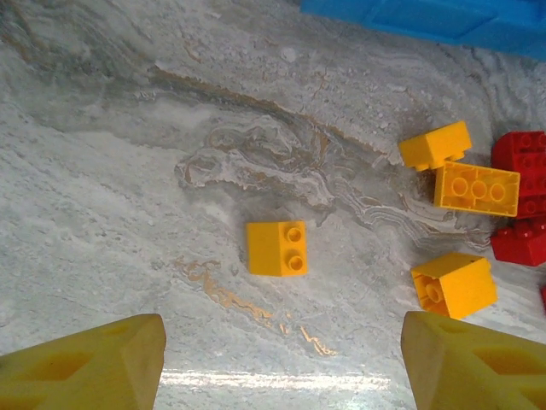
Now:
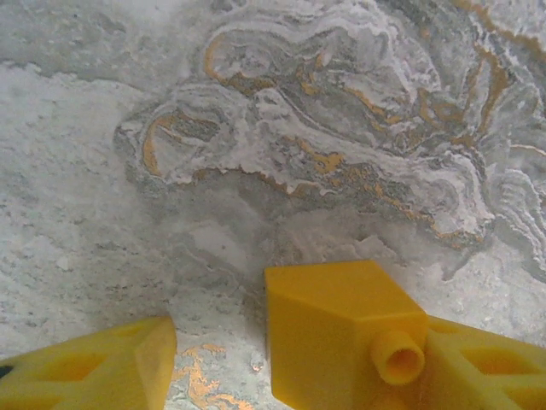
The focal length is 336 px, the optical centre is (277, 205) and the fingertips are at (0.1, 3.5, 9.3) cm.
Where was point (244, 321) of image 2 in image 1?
[228, 248]
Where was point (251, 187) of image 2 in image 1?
[228, 187]
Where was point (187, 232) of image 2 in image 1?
[202, 207]
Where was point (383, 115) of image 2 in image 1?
[279, 157]
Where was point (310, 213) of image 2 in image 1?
[254, 197]
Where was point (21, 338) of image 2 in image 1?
[130, 258]
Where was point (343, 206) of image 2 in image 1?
[267, 194]
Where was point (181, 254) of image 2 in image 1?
[200, 217]
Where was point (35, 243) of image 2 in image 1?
[140, 213]
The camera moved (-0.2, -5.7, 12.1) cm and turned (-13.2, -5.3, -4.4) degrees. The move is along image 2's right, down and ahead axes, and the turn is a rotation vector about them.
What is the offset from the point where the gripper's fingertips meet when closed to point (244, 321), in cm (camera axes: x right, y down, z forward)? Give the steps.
Match in image 1: (228, 248)
Lens distortion: small
Without the rotation = (228, 248) rotated by (13.2, 5.3, 4.4) degrees = (259, 168)
Disparity in y = 168 - 321 = -153 px
Pixels from centre = 168 - 205 = -37 px
Depth = (focal length * move down - pixels from centre * move ahead) / disparity = (336 * (-5.7) - (-37) * 12.1) / (-153) = (-1915.2 - (-447.7)) / (-153) = -1467.5 / (-153) = 9.6 cm
Right of the camera = (x - centre x) * depth / focal length = (244 - 277) * 9.6 / 336 = -0.9 cm
Down from the camera = (y - centre y) * depth / focal length = (321 - 205) * 9.6 / 336 = 3.3 cm
Offset = (right, down, depth) - fingertips = (-0.9, 3.3, 9.6) - (0.1, 3.5, 9.3) = (-1.0, -0.2, 0.3) cm
Is that point where the fingertips would close? yes
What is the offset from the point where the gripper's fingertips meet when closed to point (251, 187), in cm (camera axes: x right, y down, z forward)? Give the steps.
Match in image 1: (228, 187)
Lens distortion: small
Without the rotation = (228, 187) rotated by (13.2, 5.3, 4.4) degrees = (263, 105)
Disparity in y = 105 - 187 = -82 px
Pixels from centre = 105 - 205 = -100 px
Depth = (focal length * move down - pixels from centre * move ahead) / disparity = (336 * (-5.7) - (-100) * 12.1) / (-82) = (-1915.2 - (-1210)) / (-82) = -705.2 / (-82) = 8.6 cm
Right of the camera = (x - centre x) * depth / focal length = (251 - 277) * 8.6 / 336 = -0.7 cm
Down from the camera = (y - centre y) * depth / focal length = (187 - 205) * 8.6 / 336 = -0.5 cm
Offset = (right, down, depth) - fingertips = (-0.7, -0.5, 8.6) - (0.1, 3.5, 9.3) = (-0.8, -4.0, -0.7) cm
Is that point where the fingertips would close? no
